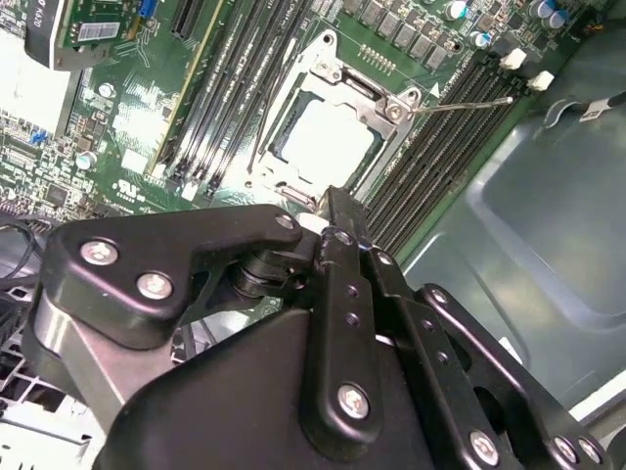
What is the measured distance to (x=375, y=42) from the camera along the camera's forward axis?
0.206 m

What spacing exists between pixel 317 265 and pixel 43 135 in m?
0.210

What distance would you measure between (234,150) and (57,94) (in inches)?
3.85

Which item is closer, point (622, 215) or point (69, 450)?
point (622, 215)

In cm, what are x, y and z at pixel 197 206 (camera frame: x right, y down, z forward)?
(-7.4, -1.7, 25.1)

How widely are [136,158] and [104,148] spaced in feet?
0.063

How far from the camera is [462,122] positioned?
0.227 meters

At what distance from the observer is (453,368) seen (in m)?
0.083

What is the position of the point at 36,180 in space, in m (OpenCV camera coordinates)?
(-0.172, -0.033, 0.240)

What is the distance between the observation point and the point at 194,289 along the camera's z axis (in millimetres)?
95

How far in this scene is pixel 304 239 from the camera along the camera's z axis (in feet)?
0.404

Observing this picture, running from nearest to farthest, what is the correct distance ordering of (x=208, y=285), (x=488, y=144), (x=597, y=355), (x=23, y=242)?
(x=208, y=285) → (x=597, y=355) → (x=488, y=144) → (x=23, y=242)

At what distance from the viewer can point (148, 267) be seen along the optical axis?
0.072 meters

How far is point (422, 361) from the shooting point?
0.081m

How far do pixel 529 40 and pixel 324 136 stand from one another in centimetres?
12.1

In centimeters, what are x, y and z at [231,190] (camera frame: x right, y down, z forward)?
(-5.1, -2.7, 24.5)

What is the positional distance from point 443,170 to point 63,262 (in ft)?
0.712

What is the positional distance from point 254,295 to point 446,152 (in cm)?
17.2

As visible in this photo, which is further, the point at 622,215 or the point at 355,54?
the point at 355,54

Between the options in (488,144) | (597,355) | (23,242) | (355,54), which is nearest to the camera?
(597,355)

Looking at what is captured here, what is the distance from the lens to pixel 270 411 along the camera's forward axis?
0.062 metres

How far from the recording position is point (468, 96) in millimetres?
218

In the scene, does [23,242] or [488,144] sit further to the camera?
[23,242]
